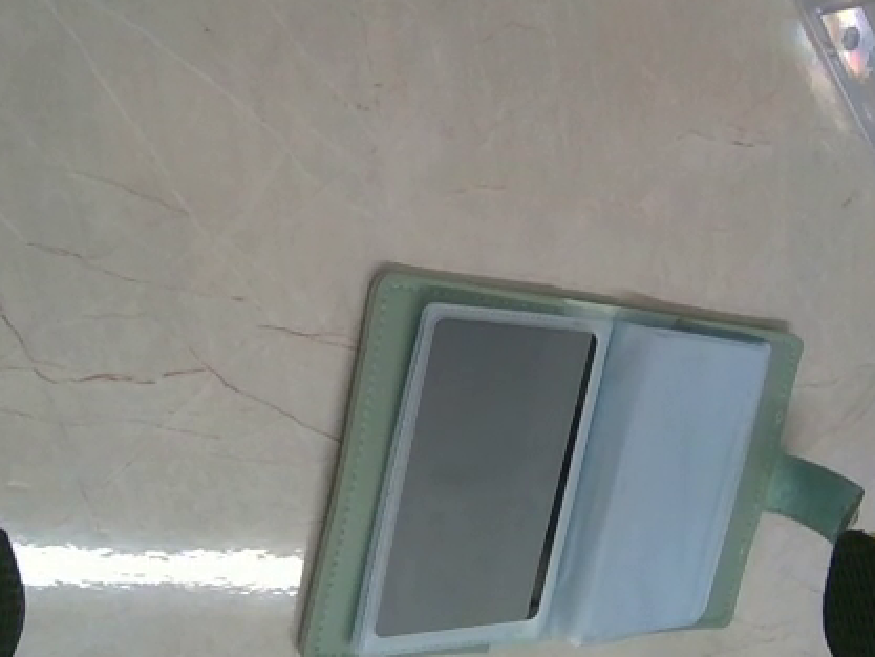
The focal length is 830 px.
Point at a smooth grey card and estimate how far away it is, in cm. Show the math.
Position in the image: (504, 387)
Edge pixels: (452, 628), (516, 327)
Size in the image = √((516 - 452)² + (628 - 327)²) = 308 px
Actual size ≈ 8.5 cm
Distance from the camera = focal length · actual size / size in the image = 830 · 8.5 / 308 = 22.9 cm
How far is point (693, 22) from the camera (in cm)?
23.5
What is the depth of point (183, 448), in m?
0.189
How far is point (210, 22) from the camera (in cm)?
17.5
